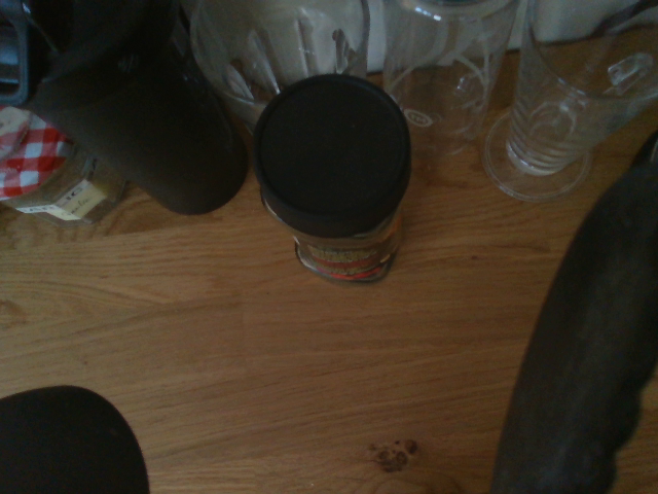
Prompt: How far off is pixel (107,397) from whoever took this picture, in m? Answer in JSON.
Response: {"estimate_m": 0.396}

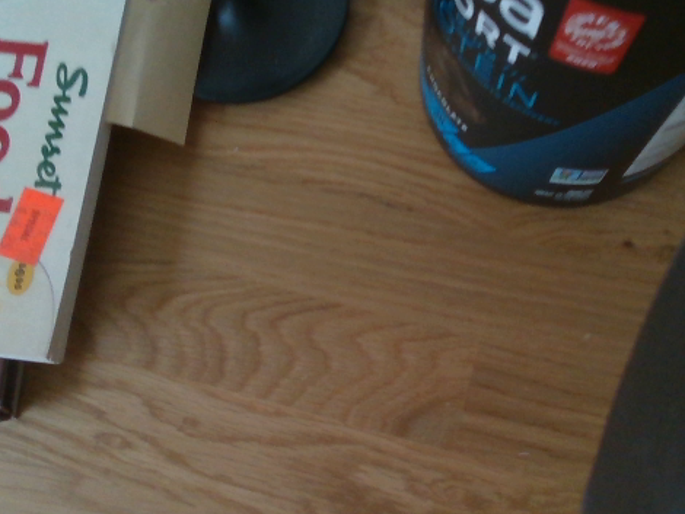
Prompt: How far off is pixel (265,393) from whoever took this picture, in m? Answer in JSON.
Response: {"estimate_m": 0.394}

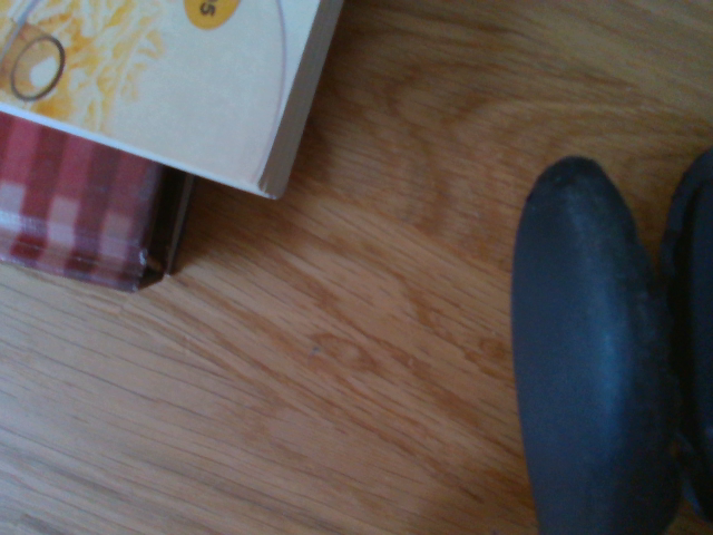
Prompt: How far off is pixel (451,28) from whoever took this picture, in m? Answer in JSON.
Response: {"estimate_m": 0.154}

